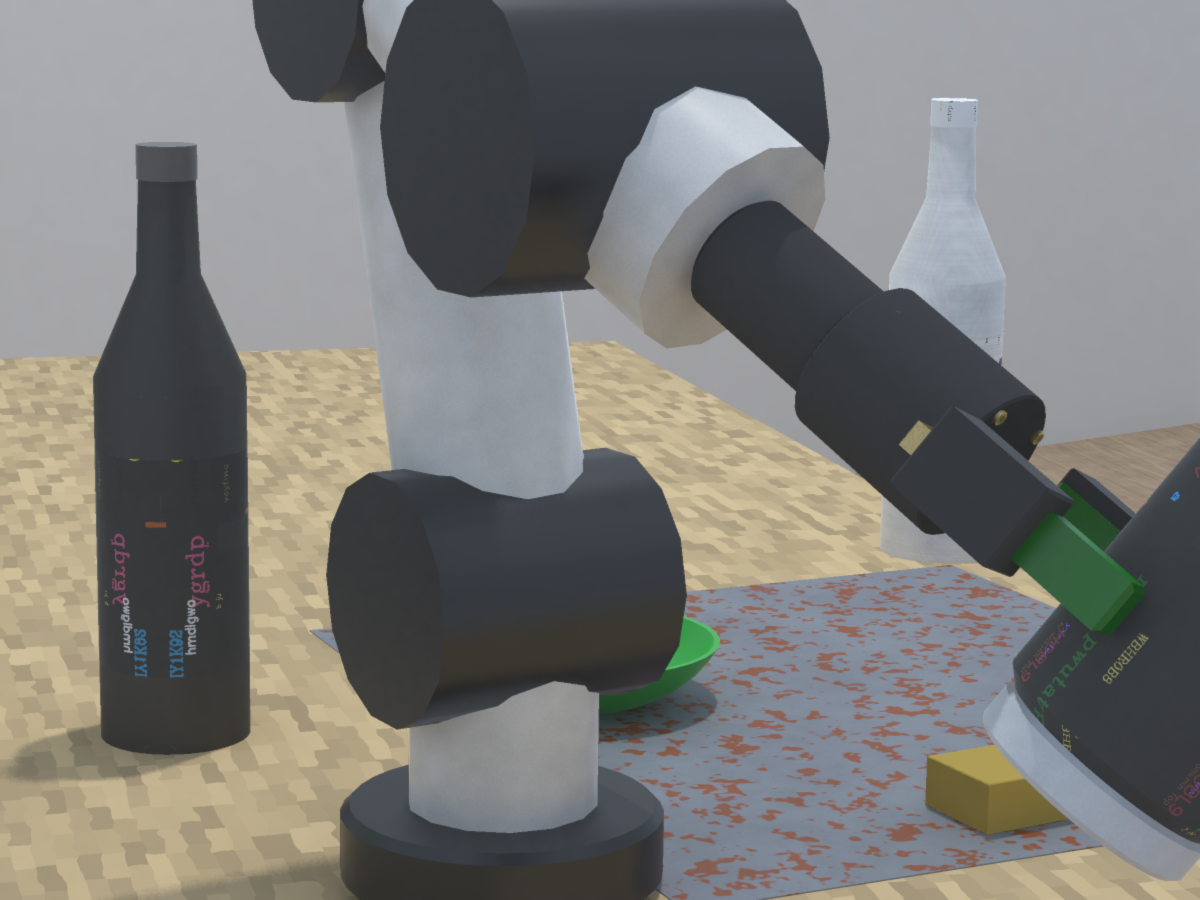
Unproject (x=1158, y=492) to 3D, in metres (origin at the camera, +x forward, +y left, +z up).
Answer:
(0.784, -0.164, -0.012)

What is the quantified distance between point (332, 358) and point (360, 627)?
4.671 ft

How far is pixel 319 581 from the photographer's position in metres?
1.69

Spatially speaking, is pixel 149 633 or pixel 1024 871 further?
pixel 149 633

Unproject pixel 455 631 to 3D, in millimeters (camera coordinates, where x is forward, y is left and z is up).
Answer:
(1073, 58, -73)

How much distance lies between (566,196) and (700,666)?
581 mm

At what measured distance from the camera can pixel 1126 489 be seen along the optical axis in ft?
18.12

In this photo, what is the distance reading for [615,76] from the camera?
0.87 meters

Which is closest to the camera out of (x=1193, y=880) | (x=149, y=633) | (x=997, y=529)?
(x=997, y=529)

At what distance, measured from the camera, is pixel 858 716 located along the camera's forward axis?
1416mm

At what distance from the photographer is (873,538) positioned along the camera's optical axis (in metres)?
1.83

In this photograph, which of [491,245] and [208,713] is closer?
[491,245]

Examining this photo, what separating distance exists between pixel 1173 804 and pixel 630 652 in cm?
39.6

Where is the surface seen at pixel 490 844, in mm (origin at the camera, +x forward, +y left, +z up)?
(1109, 45, -164)

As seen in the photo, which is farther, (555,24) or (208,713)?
(208,713)

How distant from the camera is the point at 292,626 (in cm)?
158.1

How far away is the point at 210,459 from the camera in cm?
131.5

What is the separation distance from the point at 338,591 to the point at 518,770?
0.11 meters

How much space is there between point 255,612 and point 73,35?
2.99 m

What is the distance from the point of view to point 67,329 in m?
4.50

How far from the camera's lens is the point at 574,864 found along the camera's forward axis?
1.10 m

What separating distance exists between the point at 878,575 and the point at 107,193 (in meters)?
3.00

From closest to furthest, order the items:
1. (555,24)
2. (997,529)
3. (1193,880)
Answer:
(997,529)
(555,24)
(1193,880)
